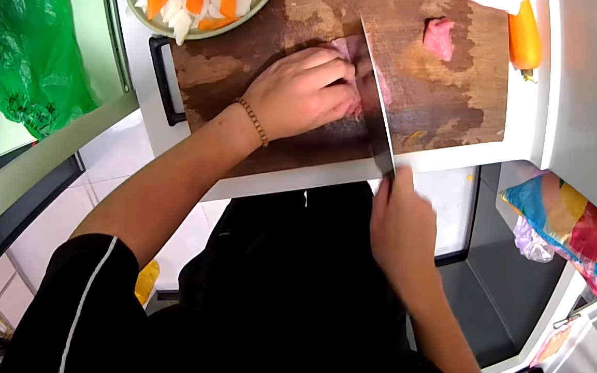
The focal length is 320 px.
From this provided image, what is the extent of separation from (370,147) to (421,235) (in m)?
0.14

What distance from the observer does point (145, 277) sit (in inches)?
57.45

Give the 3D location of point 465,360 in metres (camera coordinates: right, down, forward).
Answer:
(0.192, 0.203, 0.294)

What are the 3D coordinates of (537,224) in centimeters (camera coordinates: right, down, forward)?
(40.0, 6.7, 42.5)

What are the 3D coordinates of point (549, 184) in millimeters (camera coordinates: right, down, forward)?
(432, 0, 427)

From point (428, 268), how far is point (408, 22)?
0.952 feet

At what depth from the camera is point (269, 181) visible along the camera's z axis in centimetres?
51.1

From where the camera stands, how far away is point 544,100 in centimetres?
37.2

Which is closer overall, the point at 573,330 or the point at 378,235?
the point at 378,235

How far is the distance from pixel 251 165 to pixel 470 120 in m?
0.31

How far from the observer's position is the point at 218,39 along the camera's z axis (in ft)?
1.13

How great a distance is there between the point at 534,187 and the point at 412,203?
1.081 feet

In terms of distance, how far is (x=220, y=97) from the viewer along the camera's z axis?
0.38 meters

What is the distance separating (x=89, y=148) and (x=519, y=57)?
167.1 cm

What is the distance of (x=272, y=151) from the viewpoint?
0.41 m

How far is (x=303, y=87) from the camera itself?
0.32 m

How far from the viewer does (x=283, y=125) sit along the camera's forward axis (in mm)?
341

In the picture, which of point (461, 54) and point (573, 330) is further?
point (573, 330)

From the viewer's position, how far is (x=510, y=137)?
0.46 meters

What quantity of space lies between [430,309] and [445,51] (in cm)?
30.6
